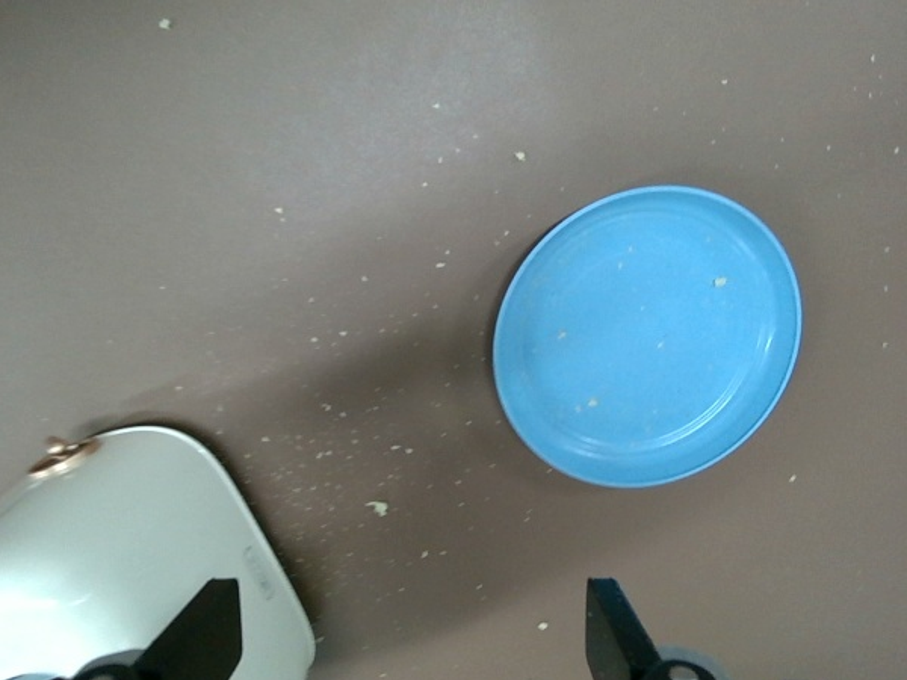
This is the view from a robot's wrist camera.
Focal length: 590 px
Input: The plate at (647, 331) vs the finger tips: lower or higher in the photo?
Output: Higher
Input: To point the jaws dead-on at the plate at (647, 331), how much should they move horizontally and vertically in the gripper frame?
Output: Right: 13.9 centimetres and up: 6.7 centimetres
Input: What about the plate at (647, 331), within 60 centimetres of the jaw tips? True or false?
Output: True
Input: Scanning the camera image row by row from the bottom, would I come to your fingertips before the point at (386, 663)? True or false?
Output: False
